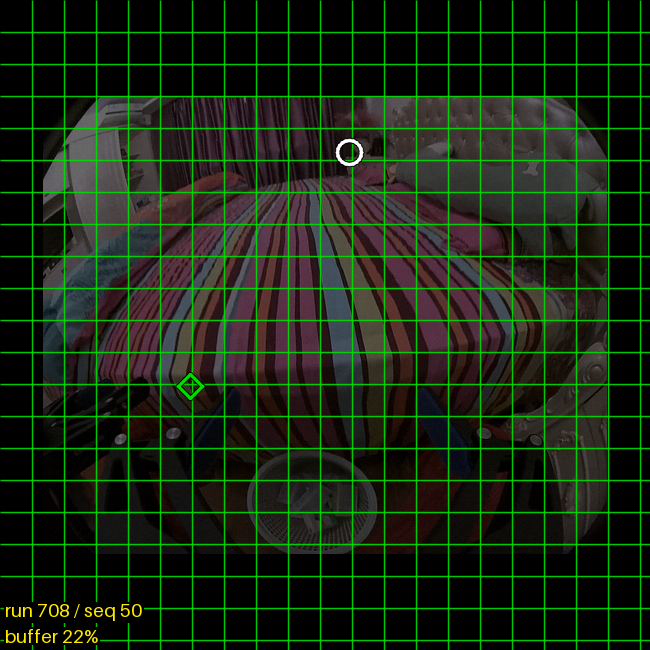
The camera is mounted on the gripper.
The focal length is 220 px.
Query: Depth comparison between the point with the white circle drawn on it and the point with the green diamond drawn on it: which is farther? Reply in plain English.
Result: I'd go with the point with the white circle drawn on it.
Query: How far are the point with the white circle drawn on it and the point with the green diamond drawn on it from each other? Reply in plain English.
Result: About 2914 millimetres apart.
